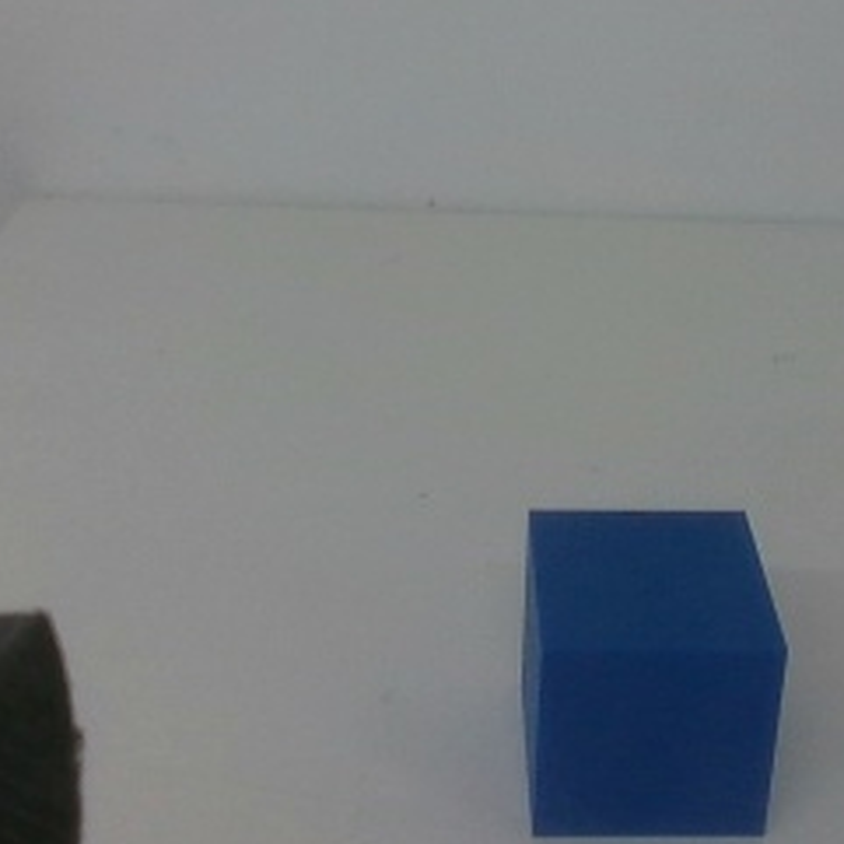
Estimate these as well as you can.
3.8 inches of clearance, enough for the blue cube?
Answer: Yes.
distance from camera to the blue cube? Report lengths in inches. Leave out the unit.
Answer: 12.6
